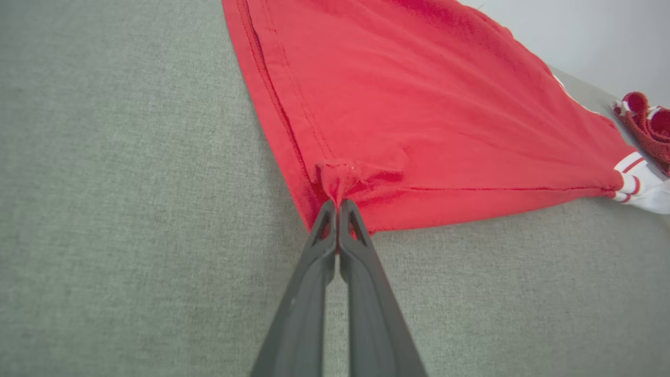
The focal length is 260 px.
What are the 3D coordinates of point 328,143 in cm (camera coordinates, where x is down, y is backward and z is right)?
(-2.2, -15.3, -0.2)

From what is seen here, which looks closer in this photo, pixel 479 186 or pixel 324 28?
pixel 479 186

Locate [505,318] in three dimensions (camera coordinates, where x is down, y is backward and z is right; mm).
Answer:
(85, -150, 107)

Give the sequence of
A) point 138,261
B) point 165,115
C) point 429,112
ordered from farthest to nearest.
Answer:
point 429,112, point 165,115, point 138,261

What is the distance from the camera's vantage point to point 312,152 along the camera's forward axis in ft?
0.480

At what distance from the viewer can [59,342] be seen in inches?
3.61

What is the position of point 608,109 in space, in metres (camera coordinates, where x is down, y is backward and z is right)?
(-0.111, -0.367, 0.431)

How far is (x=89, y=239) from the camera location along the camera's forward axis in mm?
107

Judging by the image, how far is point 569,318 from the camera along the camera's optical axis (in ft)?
0.541

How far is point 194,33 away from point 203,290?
0.170 metres

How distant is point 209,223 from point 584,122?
35.5 cm

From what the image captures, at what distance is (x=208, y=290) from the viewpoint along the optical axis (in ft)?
0.372

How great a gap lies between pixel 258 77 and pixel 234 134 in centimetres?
4.7

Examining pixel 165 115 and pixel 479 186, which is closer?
pixel 165 115

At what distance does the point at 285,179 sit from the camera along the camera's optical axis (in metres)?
0.138

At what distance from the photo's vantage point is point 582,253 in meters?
0.187

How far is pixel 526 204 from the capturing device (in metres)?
0.179

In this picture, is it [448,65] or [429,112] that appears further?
[448,65]

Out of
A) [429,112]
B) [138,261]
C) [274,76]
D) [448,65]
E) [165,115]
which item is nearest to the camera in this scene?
[138,261]

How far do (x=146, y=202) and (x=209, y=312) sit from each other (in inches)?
2.34

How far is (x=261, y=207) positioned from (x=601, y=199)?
0.998 feet

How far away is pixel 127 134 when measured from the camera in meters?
0.129

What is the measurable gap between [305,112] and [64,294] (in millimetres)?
144
